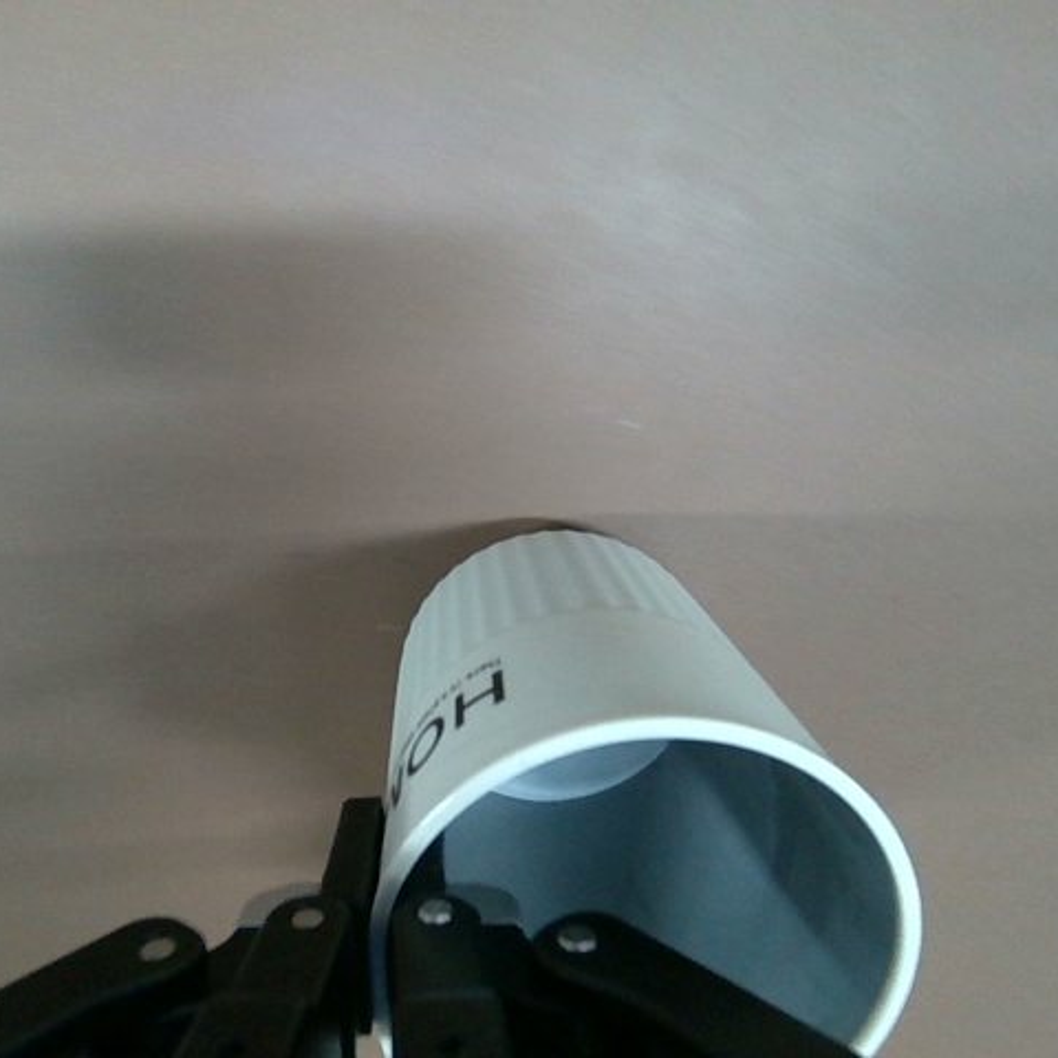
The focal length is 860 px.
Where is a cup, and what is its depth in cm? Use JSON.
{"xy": [668, 825], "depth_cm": 20.1}
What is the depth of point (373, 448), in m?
0.206
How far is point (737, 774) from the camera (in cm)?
18.7
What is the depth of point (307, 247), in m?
0.192
